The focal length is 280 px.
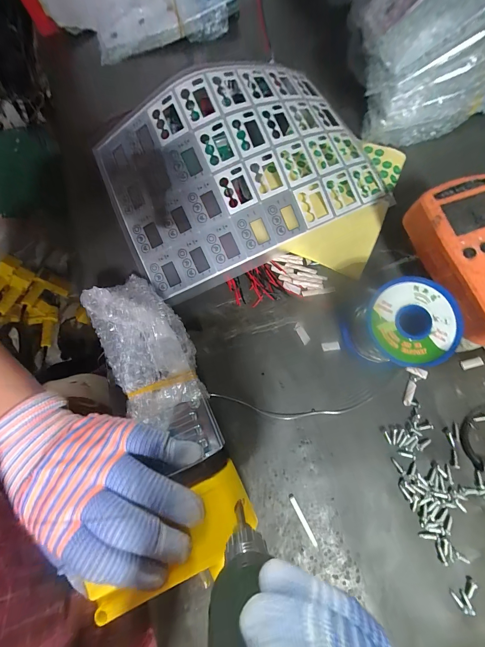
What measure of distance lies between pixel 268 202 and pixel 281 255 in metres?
0.05

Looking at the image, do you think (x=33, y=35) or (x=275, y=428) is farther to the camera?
(x=33, y=35)

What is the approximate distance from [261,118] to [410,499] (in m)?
0.37

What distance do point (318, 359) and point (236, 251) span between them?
12.9 centimetres

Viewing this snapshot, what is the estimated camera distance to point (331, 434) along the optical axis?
0.24 meters

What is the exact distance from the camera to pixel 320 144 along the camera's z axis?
28.0cm

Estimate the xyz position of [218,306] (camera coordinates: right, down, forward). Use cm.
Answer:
(-2.4, -1.7, 27.1)

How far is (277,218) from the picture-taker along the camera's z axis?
0.27m

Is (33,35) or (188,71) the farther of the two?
(33,35)

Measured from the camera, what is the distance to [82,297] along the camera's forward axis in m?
0.22

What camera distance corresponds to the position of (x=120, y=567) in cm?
16.6

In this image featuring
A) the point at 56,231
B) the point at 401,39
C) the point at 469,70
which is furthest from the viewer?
the point at 56,231

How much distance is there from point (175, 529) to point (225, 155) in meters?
0.32

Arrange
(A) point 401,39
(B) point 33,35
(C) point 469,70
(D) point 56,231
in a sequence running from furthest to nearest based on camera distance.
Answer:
(D) point 56,231 → (B) point 33,35 → (C) point 469,70 → (A) point 401,39

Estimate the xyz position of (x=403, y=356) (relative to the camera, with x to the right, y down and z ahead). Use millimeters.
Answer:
(115, 24, 198)

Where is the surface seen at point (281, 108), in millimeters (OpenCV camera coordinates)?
(38, -211, 271)

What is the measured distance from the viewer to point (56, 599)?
0.614 ft

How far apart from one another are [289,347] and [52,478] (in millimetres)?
201

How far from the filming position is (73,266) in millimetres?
1196

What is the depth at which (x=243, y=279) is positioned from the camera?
27.3 cm

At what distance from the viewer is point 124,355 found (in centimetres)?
23.2

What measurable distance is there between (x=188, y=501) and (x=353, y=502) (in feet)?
0.46
